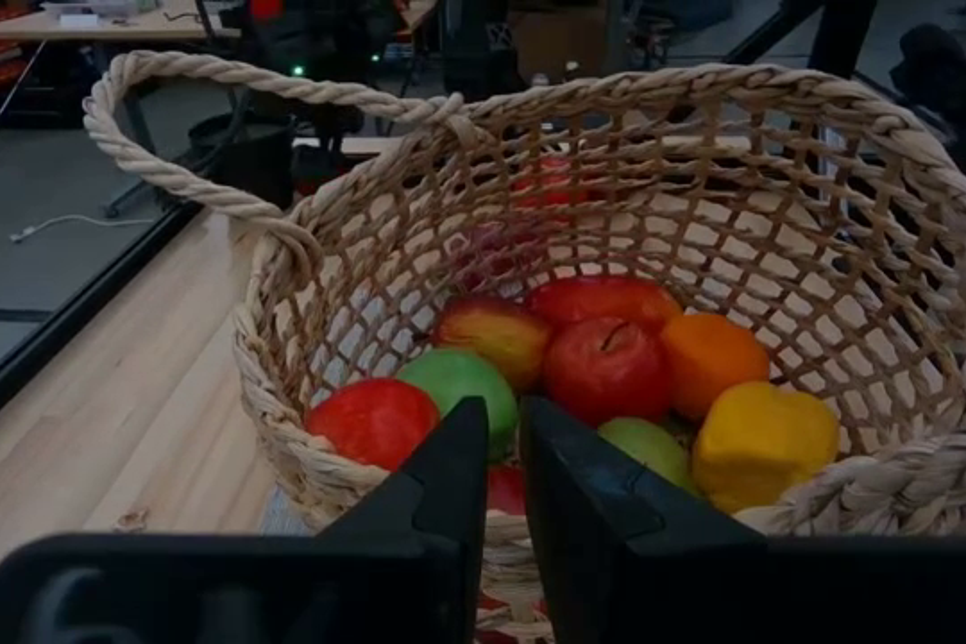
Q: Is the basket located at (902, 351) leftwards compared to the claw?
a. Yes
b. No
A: b
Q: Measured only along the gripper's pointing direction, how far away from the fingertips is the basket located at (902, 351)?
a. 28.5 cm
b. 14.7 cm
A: b
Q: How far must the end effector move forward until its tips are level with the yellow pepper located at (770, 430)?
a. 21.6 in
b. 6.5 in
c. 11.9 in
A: b
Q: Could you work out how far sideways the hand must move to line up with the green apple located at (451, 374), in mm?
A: left 15 mm
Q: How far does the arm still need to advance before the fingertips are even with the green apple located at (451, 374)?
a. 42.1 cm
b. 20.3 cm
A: b
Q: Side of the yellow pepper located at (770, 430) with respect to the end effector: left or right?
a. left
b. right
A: b
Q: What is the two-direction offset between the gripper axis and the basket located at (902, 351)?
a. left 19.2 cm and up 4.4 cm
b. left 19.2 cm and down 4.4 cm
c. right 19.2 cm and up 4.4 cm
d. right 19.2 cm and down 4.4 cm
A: d
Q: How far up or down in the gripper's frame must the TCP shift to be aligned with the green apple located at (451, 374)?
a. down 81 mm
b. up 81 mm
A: a
